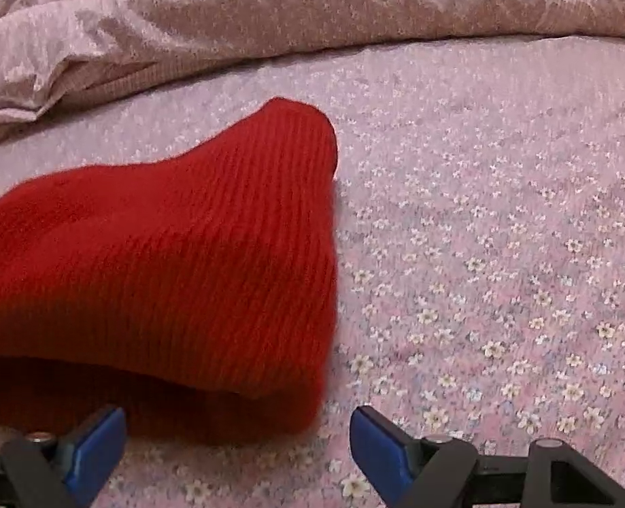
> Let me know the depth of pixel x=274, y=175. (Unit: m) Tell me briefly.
The depth of pixel x=274, y=175 is 0.244 meters.
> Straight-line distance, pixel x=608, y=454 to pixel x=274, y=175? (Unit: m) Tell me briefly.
Straight-line distance, pixel x=608, y=454 to pixel x=274, y=175: 0.211 meters.
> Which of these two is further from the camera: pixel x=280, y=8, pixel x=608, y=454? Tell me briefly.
Comparing pixel x=608, y=454 and pixel x=280, y=8, the more distant object is pixel x=280, y=8.
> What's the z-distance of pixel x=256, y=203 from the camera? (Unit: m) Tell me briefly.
Pixel x=256, y=203 lies at roughly 0.233 meters from the camera.
